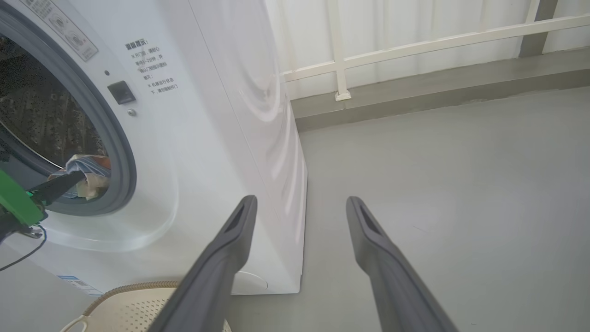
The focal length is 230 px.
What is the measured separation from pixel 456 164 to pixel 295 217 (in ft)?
1.618

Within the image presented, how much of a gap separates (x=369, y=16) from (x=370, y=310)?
987 mm

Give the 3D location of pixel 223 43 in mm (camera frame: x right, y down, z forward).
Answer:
(-82, -162, 260)

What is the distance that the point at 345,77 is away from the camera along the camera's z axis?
99.5 cm

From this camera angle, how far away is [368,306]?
42.1cm

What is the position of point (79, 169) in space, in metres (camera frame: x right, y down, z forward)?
(-0.333, -0.023, 0.343)

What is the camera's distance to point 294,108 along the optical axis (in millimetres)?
1041

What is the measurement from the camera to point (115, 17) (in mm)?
169

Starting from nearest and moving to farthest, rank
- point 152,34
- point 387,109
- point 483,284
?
point 152,34 < point 483,284 < point 387,109

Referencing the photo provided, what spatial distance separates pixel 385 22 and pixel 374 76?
0.215m

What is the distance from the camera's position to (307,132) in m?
1.007

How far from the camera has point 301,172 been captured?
0.656 m

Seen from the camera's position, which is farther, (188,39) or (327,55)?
(327,55)

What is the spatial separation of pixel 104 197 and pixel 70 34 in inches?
8.67

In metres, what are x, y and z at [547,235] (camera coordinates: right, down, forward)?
(0.498, 0.101, 0.427)

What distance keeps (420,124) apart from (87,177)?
949 millimetres

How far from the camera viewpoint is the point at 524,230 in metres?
0.450

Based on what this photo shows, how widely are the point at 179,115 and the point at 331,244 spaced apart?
1.434 feet

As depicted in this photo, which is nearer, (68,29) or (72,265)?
(68,29)

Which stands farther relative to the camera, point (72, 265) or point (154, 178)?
point (72, 265)

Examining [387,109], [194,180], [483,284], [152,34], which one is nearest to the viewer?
[152,34]

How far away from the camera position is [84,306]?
0.562 m

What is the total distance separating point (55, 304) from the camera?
23.12 inches
